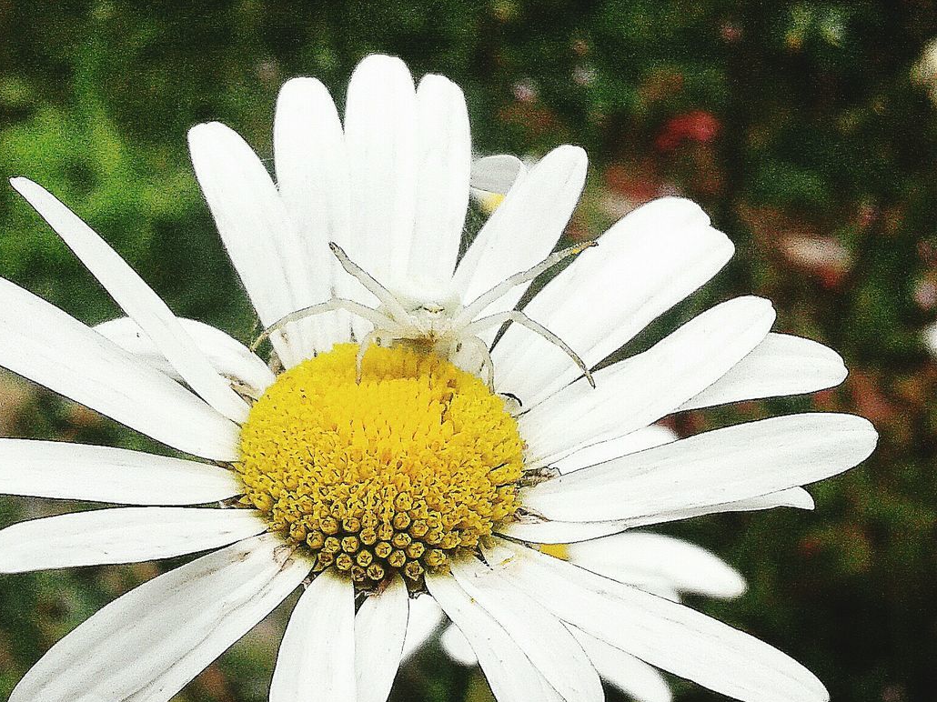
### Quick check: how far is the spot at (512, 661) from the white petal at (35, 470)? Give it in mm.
~28mm

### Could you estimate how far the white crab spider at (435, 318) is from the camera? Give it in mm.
~91mm

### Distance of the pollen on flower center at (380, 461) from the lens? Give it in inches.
~3.5in

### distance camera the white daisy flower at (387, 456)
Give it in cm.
~9.0cm

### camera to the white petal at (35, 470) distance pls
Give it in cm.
~8.4cm

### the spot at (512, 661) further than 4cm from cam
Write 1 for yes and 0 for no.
1

